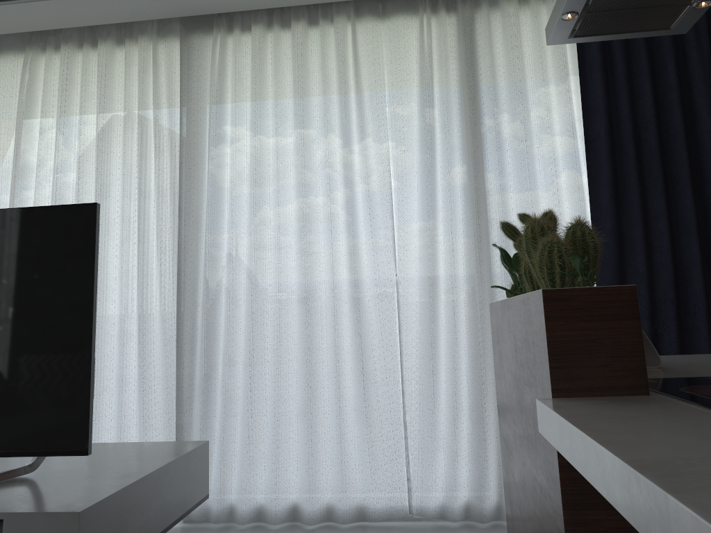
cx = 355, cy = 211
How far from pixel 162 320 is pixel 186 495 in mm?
1198

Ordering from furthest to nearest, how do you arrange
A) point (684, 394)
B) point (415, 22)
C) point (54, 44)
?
1. point (54, 44)
2. point (415, 22)
3. point (684, 394)

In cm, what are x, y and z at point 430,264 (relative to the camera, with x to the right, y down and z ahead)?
(35, 25, 291)

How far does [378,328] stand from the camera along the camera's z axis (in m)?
2.95

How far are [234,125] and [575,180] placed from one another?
1.73m

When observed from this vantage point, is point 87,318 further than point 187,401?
No

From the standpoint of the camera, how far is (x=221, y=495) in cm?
289

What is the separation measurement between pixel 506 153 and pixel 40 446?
232 cm

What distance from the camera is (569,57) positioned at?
3089 mm

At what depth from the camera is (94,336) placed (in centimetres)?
173

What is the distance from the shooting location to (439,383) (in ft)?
9.41

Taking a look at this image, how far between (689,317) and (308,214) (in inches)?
71.8

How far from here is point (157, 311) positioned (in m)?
3.14

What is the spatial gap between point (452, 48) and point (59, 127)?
214 cm

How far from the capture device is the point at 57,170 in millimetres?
3268

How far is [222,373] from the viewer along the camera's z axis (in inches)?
118

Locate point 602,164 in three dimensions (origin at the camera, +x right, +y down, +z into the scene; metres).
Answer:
(1.16, -0.22, 2.89)

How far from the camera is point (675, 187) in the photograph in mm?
2866

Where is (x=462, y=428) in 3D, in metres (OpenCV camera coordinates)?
(0.49, 1.00, 2.83)

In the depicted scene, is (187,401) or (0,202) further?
(0,202)

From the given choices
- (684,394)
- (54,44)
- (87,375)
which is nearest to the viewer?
(684,394)

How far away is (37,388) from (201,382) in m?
1.29

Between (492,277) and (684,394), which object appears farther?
(492,277)
